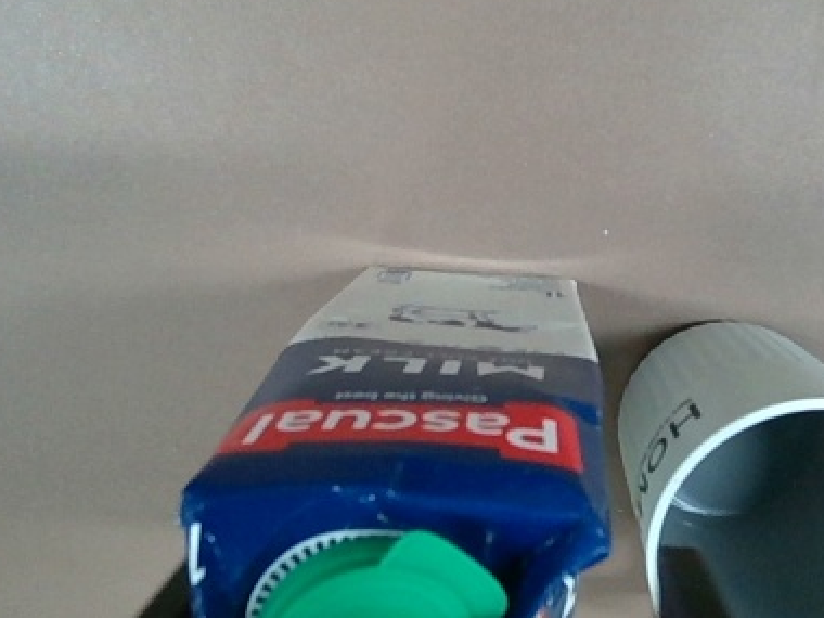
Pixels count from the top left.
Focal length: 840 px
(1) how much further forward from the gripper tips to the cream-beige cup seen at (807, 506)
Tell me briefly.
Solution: Around 11.8 cm forward.
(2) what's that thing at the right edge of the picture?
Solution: it's a whitish ribbed cup or pot with an open top.
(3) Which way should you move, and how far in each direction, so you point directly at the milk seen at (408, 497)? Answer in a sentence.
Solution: The move is 0.2 cm left and 3.8 cm up.
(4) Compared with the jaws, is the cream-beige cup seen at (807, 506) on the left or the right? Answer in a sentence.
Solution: The answer is right.
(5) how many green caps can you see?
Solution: there is one green cap.
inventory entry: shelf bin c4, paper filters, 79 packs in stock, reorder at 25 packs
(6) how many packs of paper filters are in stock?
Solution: 79 packs
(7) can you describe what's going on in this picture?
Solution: a blue and white carton with a green cap is seen from above, close to the camera and upside down in the view. next to it is a whitish ribbed container with dark lettering and an open top. both are against a plain greyish-brown surface.
